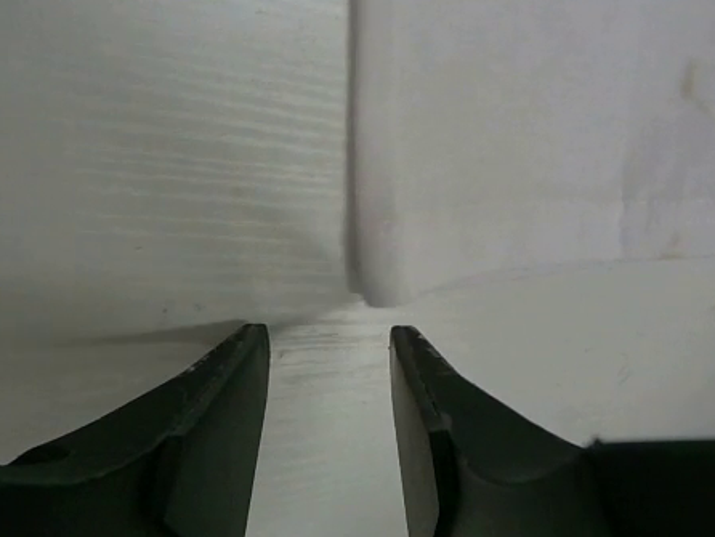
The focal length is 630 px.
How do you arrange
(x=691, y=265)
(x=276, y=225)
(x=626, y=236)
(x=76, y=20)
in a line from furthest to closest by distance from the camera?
(x=691, y=265)
(x=626, y=236)
(x=276, y=225)
(x=76, y=20)

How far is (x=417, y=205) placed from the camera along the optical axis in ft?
0.539

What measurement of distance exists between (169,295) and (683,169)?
0.170 m

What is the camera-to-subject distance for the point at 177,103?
5.06 inches

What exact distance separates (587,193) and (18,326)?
0.158 meters

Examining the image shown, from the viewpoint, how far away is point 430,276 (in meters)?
0.174

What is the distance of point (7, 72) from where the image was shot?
0.113 metres

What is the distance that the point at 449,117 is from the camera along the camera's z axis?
6.29 inches

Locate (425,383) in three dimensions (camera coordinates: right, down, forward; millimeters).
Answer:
(11, 19, 103)

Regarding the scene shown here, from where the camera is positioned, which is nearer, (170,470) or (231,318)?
(170,470)

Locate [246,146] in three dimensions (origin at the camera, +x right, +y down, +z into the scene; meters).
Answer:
(-0.025, -0.027, 0.138)

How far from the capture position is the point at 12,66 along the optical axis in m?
0.113

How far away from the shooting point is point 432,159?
16.1 centimetres

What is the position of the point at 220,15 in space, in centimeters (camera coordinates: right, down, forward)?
(-2.8, -5.2, 12.7)

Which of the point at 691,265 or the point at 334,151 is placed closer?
the point at 334,151

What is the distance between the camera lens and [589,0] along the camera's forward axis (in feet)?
0.549

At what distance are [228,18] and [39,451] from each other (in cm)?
9.1

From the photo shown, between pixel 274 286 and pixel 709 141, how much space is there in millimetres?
156

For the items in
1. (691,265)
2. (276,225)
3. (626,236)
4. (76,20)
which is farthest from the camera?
(691,265)

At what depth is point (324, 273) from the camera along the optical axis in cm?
15.8

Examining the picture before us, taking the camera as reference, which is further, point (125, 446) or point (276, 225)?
point (276, 225)

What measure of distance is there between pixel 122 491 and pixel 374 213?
108 millimetres

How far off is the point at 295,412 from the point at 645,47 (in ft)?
0.475
